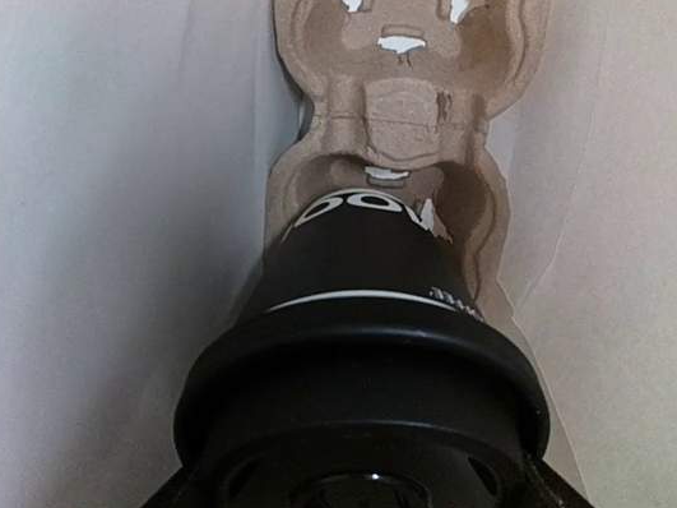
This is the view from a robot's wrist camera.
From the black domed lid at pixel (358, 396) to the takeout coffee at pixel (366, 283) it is 2.5 cm.
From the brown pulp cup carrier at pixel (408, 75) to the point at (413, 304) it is 11.0 cm.
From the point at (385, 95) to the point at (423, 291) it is 9.4 cm.
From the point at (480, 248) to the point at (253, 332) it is 13.1 cm.
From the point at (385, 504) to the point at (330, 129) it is 13.2 cm.
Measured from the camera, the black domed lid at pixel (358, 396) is 6.8 cm away.
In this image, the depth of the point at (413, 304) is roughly 7.8 cm.
